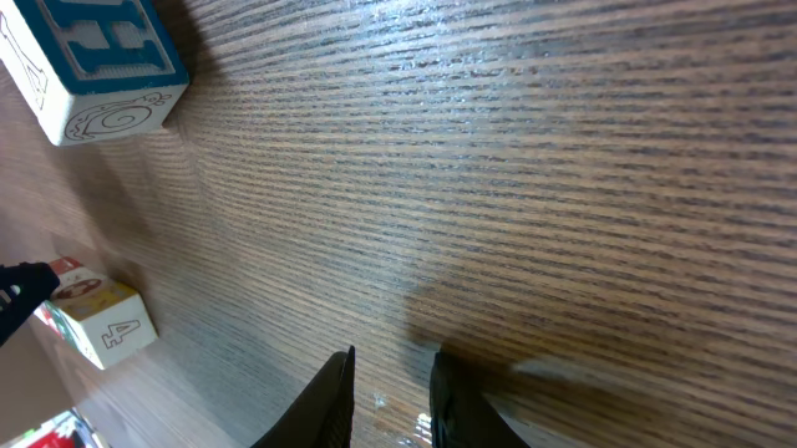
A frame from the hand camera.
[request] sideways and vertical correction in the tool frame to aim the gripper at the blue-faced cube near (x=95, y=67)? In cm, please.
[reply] left 7.1 cm, up 6.5 cm
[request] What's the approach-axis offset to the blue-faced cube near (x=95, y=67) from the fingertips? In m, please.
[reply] 0.029 m
